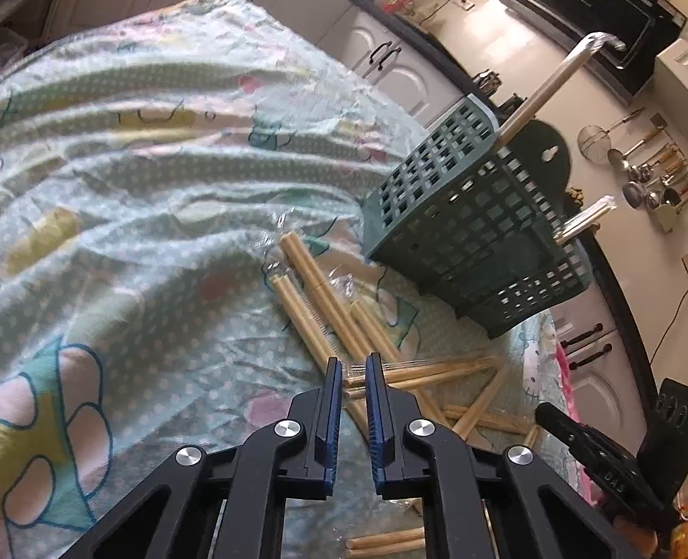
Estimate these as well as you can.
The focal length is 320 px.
The picture puts the surface at <508, 296> at a depth of 241 mm.
The real-world distance between the surface at <460, 237> and the surface at <329, 210> is approximately 88 mm.
A straight line from the surface at <520, 328> to the surface at <430, 241> would be 234 mm long.
The surface at <460, 237> lies at roughly 195 mm from the camera.
In the comparison between the surface at <329, 190> and the surface at <520, 328>, the closer to the camera is the surface at <329, 190>.
The surface at <329, 210> lies at roughly 209 mm from the camera.
